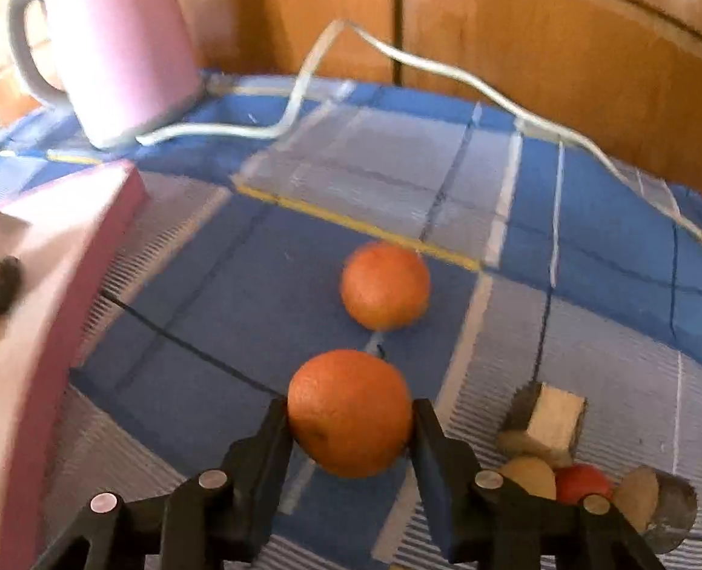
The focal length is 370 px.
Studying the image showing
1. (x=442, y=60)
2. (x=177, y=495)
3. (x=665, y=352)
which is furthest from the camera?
(x=442, y=60)

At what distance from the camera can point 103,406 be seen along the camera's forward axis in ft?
0.450

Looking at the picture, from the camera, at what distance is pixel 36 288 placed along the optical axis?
0.183 meters

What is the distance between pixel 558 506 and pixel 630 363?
13.0 centimetres

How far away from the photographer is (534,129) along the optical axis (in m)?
0.262

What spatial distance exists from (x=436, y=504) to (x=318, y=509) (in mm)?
61

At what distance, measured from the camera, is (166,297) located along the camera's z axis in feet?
0.584

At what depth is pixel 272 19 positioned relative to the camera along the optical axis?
1.134ft

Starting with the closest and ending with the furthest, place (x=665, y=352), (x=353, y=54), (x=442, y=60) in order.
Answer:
(x=665, y=352), (x=442, y=60), (x=353, y=54)

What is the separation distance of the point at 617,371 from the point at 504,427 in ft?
0.268

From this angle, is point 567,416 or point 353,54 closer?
point 567,416

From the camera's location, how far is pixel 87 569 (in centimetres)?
3.9

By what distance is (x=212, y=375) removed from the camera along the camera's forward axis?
5.97 inches

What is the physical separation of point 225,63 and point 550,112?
0.397 m

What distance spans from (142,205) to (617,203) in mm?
330

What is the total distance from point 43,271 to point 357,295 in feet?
0.720

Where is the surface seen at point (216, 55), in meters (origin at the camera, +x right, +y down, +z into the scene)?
(-0.177, -0.310, 0.407)

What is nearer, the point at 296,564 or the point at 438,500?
the point at 438,500

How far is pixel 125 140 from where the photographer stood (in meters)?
0.299

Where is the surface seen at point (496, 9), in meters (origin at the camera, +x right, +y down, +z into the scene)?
(0.132, -0.255, 0.253)

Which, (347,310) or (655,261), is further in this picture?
(655,261)

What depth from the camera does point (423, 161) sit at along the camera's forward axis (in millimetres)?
253

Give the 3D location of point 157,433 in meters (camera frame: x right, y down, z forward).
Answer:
(-0.082, 0.061, 0.133)
